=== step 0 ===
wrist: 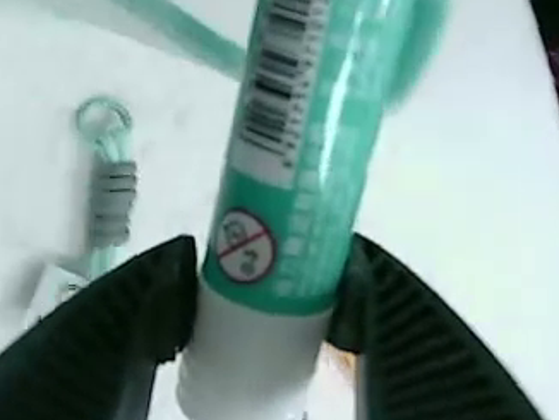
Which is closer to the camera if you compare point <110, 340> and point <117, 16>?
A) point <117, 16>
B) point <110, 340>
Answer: B
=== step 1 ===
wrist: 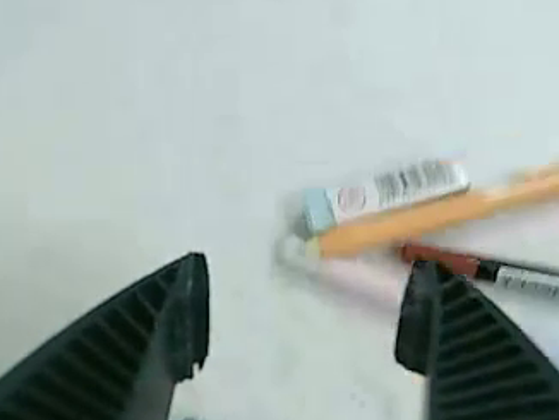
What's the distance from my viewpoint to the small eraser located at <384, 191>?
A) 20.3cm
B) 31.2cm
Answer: B
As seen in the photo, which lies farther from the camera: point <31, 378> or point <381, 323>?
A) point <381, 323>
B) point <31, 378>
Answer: A
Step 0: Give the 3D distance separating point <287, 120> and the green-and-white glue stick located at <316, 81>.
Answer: 0.8cm.
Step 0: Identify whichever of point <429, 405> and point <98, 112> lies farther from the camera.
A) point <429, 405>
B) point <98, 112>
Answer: B
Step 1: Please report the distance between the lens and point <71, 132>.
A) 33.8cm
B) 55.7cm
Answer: A
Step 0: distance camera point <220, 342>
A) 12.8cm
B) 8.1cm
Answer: A
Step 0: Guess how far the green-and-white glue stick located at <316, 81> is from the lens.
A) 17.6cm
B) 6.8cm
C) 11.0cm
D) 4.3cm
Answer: C
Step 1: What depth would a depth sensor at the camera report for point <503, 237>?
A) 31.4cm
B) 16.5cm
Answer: A
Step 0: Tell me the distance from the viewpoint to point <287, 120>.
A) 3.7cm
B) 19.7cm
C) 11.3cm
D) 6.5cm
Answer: C
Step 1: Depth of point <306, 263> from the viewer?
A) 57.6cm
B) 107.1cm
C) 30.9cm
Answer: C
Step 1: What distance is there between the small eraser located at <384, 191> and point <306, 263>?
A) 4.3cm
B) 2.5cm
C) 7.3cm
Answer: A
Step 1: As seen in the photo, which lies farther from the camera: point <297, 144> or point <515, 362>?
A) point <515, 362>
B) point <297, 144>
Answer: B
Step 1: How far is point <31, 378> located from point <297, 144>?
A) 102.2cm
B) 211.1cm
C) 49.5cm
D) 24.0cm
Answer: D
